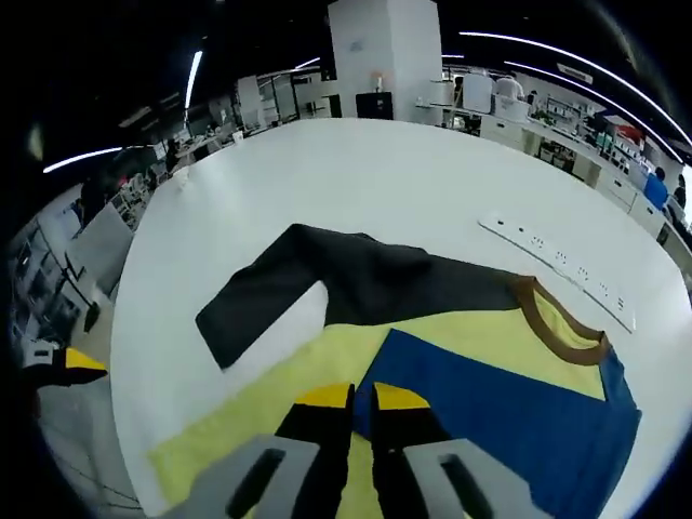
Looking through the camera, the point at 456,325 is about 7 inches away.
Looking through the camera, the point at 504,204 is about 12 inches away.
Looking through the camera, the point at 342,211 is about 13 inches away.
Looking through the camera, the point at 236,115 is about 158 inches away.
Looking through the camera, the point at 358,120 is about 38 inches away.
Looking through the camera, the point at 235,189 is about 19 inches away.
